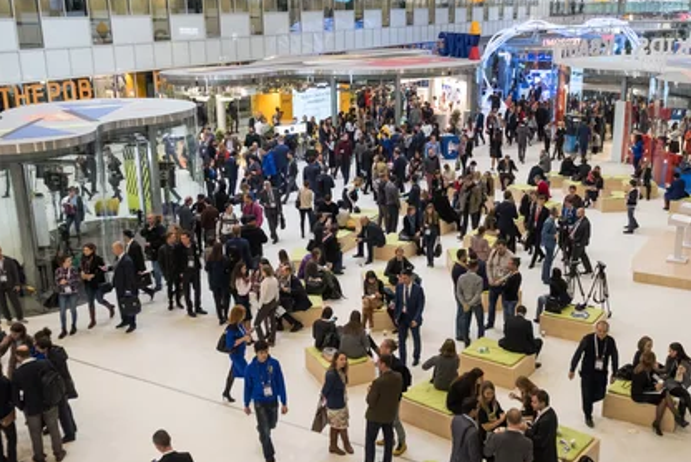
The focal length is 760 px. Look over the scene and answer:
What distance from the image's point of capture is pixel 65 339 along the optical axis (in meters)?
11.3

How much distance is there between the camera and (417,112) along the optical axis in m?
26.0

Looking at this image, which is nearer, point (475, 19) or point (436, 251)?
point (436, 251)

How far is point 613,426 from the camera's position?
8393mm

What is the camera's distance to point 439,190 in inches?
595

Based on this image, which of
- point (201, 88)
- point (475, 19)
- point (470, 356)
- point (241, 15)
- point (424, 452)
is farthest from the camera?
point (475, 19)

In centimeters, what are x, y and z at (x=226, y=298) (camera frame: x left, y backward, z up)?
(181, -1161, -103)

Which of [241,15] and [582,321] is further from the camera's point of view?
[241,15]

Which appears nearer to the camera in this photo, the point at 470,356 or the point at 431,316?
the point at 470,356

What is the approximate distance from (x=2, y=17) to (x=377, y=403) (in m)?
21.6

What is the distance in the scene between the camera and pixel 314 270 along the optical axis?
12066 mm

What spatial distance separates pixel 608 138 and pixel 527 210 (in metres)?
15.4

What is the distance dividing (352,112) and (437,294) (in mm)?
14153

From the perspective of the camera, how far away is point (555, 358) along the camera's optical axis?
10149 millimetres

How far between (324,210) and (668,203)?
340 inches

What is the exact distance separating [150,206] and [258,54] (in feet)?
66.0

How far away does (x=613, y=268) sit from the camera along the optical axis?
45.3 ft

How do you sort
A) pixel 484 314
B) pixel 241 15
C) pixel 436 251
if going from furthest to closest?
pixel 241 15 → pixel 436 251 → pixel 484 314

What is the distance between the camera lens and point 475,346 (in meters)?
9.79

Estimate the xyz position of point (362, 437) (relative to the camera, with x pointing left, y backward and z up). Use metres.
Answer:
(-0.20, -8.35, -2.30)

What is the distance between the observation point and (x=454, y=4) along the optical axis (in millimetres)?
50083

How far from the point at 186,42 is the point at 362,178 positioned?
14.7 m

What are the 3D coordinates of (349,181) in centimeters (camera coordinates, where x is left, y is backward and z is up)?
(-13, -2135, 138)
